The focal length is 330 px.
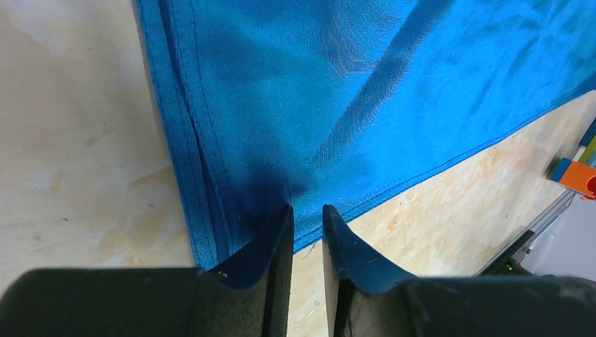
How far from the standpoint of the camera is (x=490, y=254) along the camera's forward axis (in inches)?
17.16

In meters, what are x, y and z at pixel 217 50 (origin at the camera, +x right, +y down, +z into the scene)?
(-0.025, -0.037, 0.103)

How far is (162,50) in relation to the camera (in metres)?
0.092

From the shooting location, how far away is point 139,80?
3.65 inches

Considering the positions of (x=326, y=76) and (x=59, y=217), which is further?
(x=326, y=76)

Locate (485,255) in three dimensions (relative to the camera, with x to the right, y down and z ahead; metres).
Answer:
(0.246, 0.113, 0.423)

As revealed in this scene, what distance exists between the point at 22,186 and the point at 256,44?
0.254 feet

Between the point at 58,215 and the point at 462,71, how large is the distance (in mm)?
204

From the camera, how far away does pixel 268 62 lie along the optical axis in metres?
0.116

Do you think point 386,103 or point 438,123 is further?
point 438,123

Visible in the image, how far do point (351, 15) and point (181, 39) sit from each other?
0.067 metres

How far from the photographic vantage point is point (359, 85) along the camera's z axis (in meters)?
0.147

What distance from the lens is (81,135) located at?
0.090 metres

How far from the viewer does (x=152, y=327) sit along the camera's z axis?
1.21 inches

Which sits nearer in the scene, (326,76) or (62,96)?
(62,96)

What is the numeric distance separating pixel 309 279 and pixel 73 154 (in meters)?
0.140

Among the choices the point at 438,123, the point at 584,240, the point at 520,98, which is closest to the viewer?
the point at 438,123

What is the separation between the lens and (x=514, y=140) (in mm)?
298

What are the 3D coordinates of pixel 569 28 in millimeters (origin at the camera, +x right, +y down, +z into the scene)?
(217, -112, 257)

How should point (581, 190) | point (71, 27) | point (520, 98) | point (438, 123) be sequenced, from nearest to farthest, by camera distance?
point (71, 27)
point (438, 123)
point (520, 98)
point (581, 190)

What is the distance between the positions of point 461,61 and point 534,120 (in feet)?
0.587

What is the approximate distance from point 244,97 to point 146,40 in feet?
0.118

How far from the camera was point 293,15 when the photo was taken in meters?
0.112
